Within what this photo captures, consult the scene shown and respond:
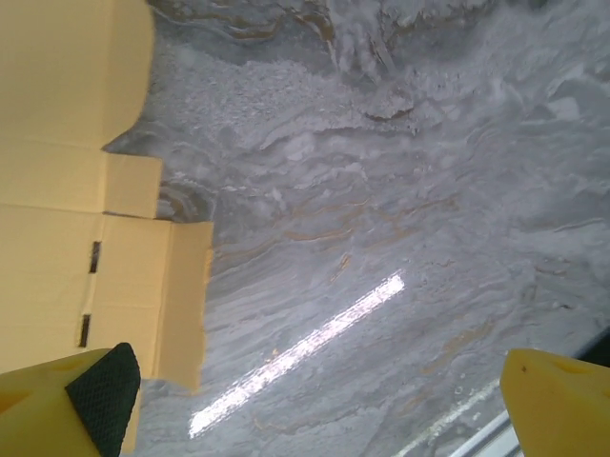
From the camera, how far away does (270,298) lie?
0.879ft

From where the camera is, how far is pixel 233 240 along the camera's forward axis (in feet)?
0.85

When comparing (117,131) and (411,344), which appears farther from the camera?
(411,344)

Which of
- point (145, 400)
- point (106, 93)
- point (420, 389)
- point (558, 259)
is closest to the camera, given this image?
point (106, 93)

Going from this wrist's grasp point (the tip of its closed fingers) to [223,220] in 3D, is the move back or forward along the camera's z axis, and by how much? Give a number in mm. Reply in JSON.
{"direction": "forward", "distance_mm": 162}

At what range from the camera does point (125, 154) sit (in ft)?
0.78

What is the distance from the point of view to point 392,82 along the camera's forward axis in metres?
0.28

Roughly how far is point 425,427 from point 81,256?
0.963ft

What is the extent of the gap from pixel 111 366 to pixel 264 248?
18.1 cm

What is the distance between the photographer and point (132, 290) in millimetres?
244

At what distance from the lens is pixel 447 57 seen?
0.936 feet

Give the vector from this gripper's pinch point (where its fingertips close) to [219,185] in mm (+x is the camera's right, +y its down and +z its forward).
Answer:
(-62, -65, 160)

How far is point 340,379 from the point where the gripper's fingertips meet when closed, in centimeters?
21.1

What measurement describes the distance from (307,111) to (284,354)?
6.92 inches

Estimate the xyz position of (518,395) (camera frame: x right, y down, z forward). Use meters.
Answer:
(0.048, 0.038, 0.085)

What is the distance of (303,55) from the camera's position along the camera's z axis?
259mm

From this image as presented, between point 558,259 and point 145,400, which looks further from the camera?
point 558,259

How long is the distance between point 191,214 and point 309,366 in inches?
5.53

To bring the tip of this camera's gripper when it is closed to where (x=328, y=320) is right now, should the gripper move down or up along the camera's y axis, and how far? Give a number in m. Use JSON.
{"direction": "down", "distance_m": 0.033}

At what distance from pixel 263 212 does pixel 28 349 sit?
0.17 meters

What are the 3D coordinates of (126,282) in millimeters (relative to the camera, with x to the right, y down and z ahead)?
(-120, 35, 243)

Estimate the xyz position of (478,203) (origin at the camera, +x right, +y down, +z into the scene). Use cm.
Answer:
(13.8, -2.1, 30.3)

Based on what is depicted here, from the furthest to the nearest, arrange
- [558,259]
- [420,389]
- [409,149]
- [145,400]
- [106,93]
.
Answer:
[558,259]
[420,389]
[409,149]
[145,400]
[106,93]

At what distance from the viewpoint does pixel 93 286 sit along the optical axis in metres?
0.24

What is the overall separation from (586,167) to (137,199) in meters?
0.37

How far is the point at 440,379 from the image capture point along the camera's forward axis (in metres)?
0.31

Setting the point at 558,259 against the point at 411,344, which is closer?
the point at 411,344
